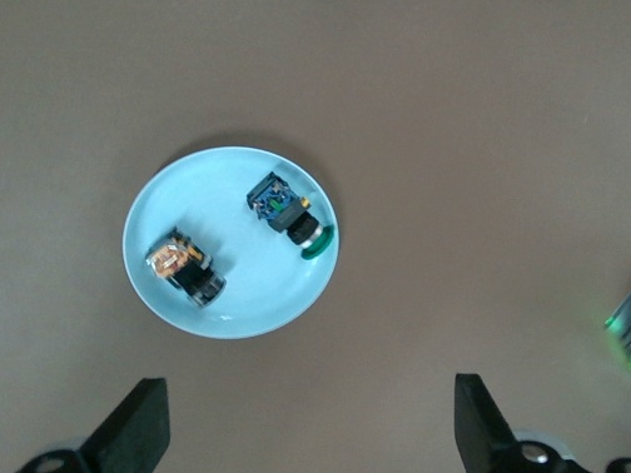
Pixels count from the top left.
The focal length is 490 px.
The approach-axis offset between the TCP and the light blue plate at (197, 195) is 26 cm.
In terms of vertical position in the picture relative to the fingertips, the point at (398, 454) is further down.
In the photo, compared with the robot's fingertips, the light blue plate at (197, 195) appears higher.
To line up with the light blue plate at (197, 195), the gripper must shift left.
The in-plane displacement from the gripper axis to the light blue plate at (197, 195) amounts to 12 cm to the left and 4 cm up.
